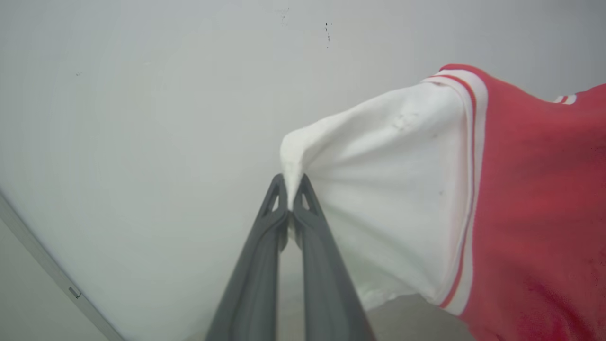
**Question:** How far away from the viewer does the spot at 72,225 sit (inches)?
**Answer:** 20.2 in

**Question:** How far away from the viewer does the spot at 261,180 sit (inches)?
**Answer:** 21.5 in

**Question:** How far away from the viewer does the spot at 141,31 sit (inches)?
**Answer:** 16.8 in

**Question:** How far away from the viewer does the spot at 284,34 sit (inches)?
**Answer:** 18.3 in

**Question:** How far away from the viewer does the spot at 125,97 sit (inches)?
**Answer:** 17.9 in

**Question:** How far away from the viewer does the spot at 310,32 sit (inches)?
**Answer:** 18.6 in

